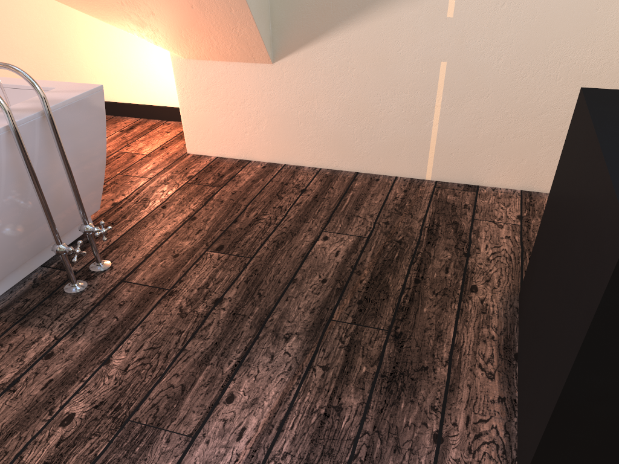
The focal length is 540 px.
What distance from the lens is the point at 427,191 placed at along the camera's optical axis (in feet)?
8.98

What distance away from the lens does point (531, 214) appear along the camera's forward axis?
8.22ft

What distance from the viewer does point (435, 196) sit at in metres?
2.69

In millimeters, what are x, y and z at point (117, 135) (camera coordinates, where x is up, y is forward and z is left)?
(774, 3518, 1260)

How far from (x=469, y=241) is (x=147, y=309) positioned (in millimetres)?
1357

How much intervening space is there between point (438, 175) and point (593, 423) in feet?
6.18

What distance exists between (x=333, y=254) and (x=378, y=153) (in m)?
0.85

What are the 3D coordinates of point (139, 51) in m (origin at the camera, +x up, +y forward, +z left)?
(1.34, 3.55, 1.13)

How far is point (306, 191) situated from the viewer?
2.75 m

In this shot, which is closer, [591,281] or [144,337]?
[591,281]

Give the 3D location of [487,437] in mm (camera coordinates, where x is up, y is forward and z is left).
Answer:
(-508, 1475, -490)

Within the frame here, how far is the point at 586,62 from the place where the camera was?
2309mm

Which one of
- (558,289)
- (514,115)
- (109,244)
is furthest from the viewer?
(514,115)

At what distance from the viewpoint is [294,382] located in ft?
5.42

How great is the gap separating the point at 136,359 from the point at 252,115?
165 centimetres

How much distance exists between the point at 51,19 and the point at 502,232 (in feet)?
10.6

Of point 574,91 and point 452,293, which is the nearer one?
point 452,293

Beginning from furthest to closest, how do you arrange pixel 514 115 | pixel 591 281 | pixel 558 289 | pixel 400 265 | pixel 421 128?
pixel 421 128 > pixel 514 115 > pixel 400 265 > pixel 558 289 > pixel 591 281

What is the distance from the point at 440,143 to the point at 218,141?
1265 millimetres

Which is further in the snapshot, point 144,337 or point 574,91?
point 574,91

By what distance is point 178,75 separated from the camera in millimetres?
2949

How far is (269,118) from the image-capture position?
2.93 metres

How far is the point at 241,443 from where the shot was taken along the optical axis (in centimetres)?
147
